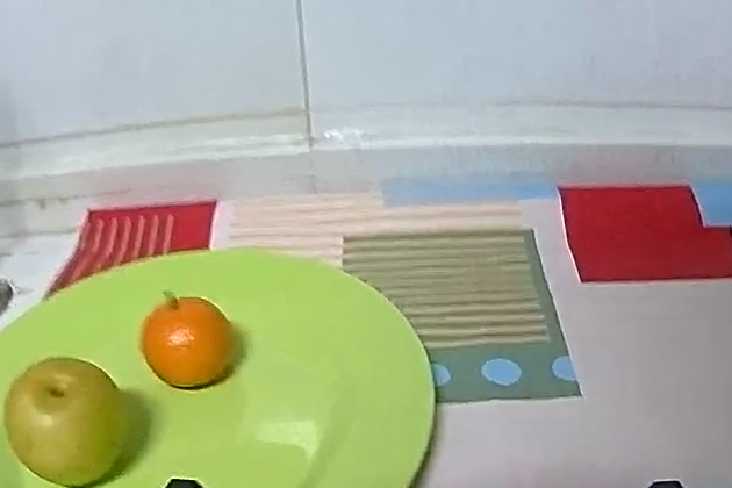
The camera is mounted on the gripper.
- If the fingers spread to 10 cm, is the orange at [188, 342] narrow enough for them?
- yep
- Which direction, right or left, gets the yellow-green apple over to the orange at [188, 342]?
- right
- Compared with the green plate at [316, 435], is the orange at [188, 342] on the right or the left in the picture?
- left
- On screen, must the green plate at [316, 435] move down or up to reach the orange at [188, 342]?
- up
